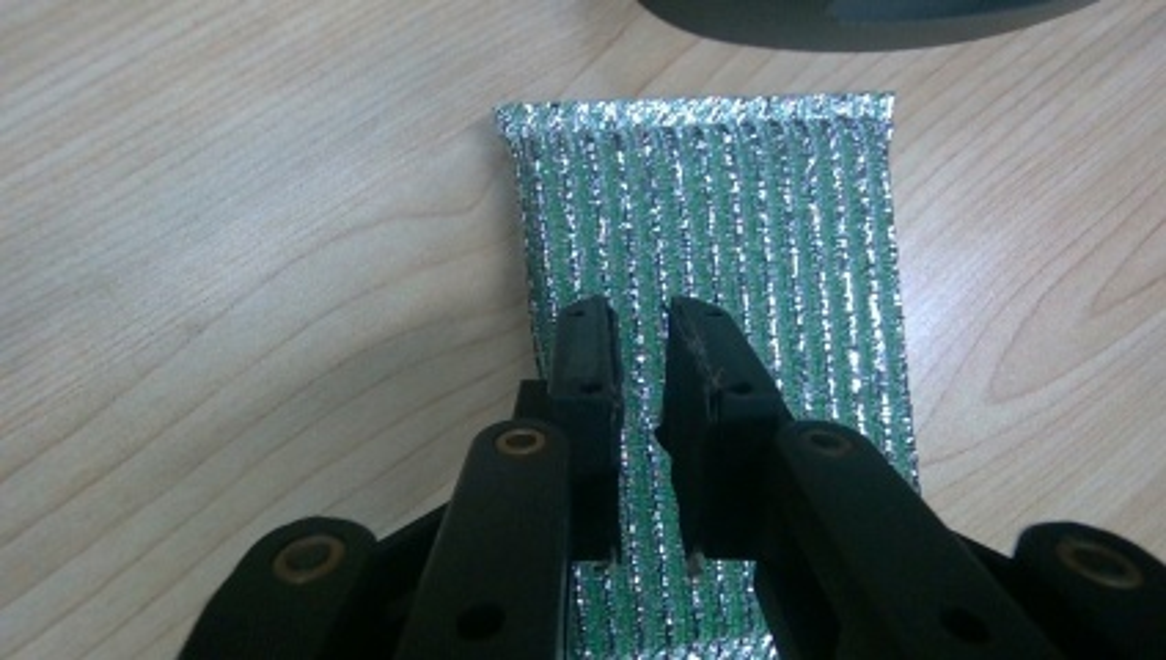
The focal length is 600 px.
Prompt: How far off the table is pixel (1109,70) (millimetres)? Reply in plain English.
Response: Its height is 0 mm.

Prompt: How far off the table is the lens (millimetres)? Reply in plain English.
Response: It's 141 mm up.

